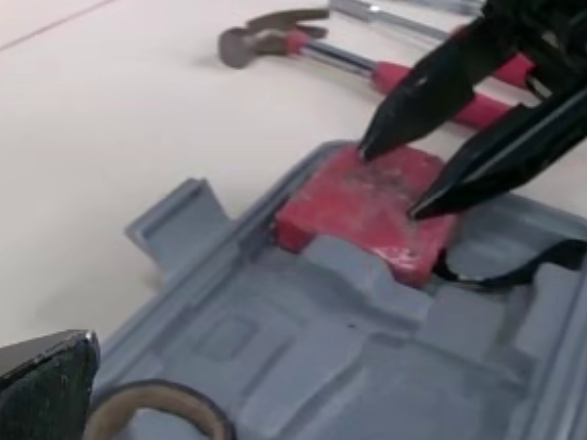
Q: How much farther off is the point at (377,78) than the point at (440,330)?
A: 6 in.
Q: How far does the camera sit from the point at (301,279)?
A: 11 in.
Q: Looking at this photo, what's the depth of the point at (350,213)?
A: 12 in.
